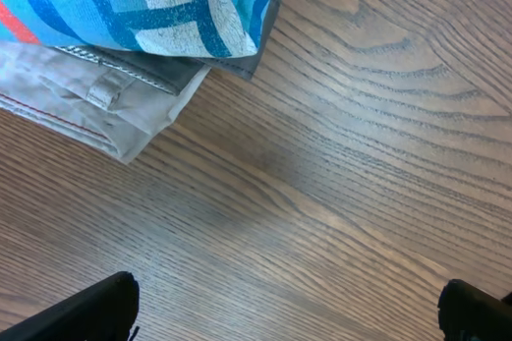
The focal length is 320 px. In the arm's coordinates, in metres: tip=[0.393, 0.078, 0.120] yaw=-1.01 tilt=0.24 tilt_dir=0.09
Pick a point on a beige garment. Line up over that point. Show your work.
Beige garment: at (84, 93)
Where the gripper would land: (269, 183)
Offset right in the image ≈ -0.094 m
Offset up in the image ≈ 0.058 m
Image right, in the arm's axes = (cos(yaw), sin(yaw)) = (cos(-1.01), sin(-1.01)) = (0.532, -0.847)
Image up, in the arm's axes = (-sin(yaw), cos(yaw)) = (0.847, 0.532)
Move = offset right · image right + offset up · image up = -0.094 · (0.532, -0.847) + 0.058 · (0.847, 0.532) = (-0.001, 0.110) m
Target = tip + move = (0.393, 0.078) + (-0.001, 0.110) = (0.392, 0.188) m
Length of the move = √((-0.001)² + 0.110²) = 0.110 m
Lined up to begin with (within 0.02 m)? 0.110 ≥ 0.02, so no
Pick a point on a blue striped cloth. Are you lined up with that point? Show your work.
Blue striped cloth: at (162, 24)
Where the gripper would land: (269, 183)
Offset right in the image ≈ -0.041 m
Offset up in the image ≈ 0.081 m
Image right, in the arm's axes = (cos(yaw), sin(yaw)) = (cos(-1.01), sin(-1.01)) = (0.532, -0.847)
Image up, in the arm's axes = (-sin(yaw), cos(yaw)) = (0.847, 0.532)
Move = offset right · image right + offset up · image up = -0.041 · (0.532, -0.847) + 0.081 · (0.847, 0.532) = (0.047, 0.078) m
Target = tip + move = (0.393, 0.078) + (0.047, 0.078) = (0.440, 0.156) m
Length of the move = √(0.047² + 0.078²) = 0.091 m
Lined up (within 0.02 m)? 0.091 ≥ 0.02, so no
